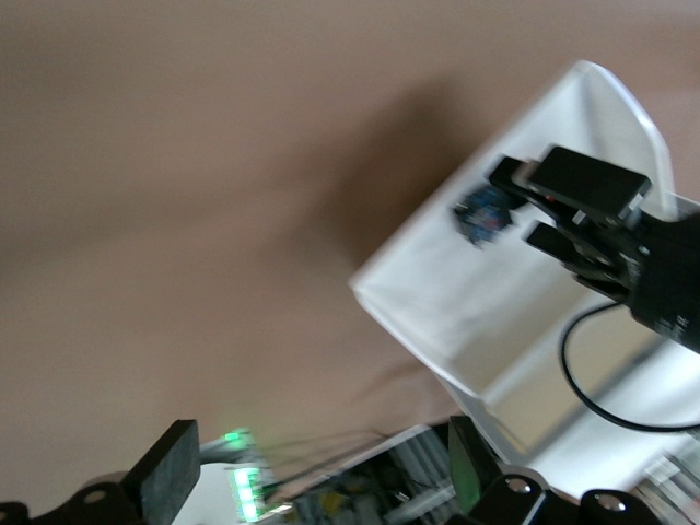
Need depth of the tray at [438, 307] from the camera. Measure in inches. Maybe 17.7 in.
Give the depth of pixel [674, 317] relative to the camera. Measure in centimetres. Maybe 26.8 cm.
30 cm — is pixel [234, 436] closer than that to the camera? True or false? false
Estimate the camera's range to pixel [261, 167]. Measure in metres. Roughly 0.414 m from the viewpoint.
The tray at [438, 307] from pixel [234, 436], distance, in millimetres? Roughly 386 mm in a straight line.
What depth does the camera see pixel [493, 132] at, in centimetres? I'd estimate 50.5 cm.
